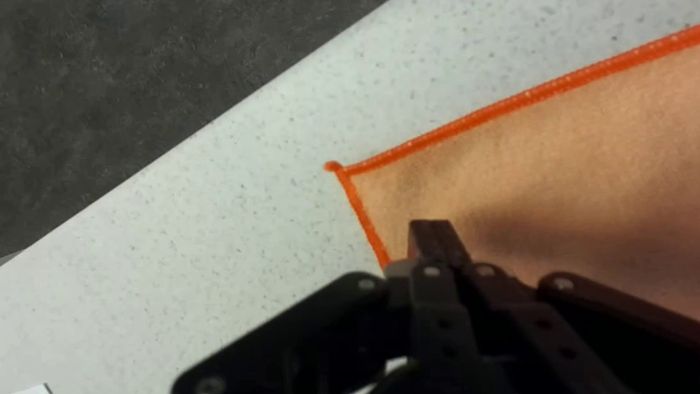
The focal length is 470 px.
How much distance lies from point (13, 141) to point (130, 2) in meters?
0.778

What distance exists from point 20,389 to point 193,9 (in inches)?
42.01

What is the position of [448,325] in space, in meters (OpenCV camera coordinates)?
(0.020, 0.026, 0.098)

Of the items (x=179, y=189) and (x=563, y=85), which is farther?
(x=179, y=189)

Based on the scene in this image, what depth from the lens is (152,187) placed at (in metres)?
0.262

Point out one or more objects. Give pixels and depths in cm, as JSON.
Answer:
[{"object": "towel", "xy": [600, 147], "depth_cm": 16.6}]

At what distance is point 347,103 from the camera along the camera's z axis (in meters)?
0.200

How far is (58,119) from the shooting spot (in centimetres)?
154.1

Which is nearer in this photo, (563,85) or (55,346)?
(563,85)

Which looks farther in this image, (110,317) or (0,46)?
(0,46)

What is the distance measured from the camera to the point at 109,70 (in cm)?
139.7

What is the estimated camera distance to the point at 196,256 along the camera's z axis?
264 millimetres

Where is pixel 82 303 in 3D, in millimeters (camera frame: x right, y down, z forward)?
(-186, 74, 323)

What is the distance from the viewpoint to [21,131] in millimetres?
1633

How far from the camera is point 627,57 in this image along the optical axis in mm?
155

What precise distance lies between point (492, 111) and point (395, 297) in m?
0.088

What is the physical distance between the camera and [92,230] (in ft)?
0.965

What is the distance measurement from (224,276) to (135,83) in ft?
4.271
